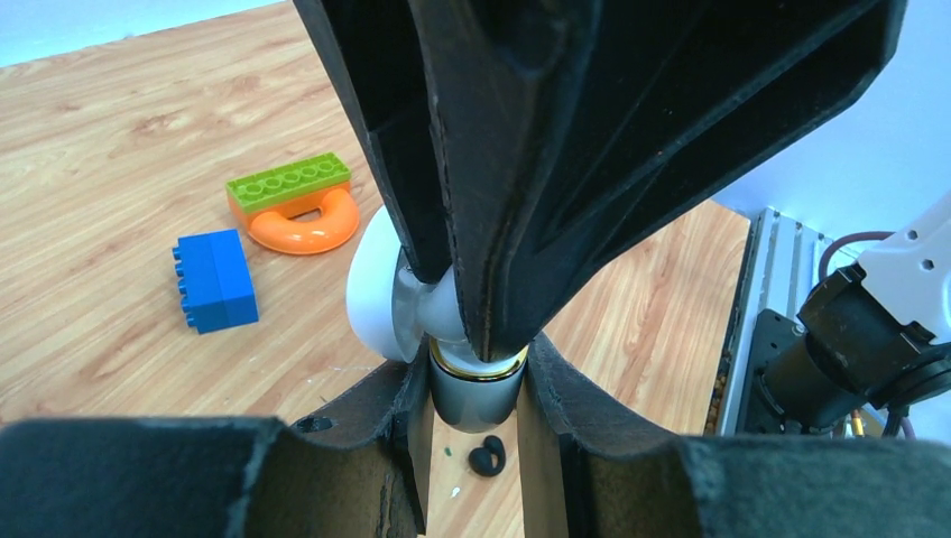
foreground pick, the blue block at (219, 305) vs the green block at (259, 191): blue block
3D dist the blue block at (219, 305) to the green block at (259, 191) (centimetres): 12
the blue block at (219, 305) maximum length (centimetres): 7
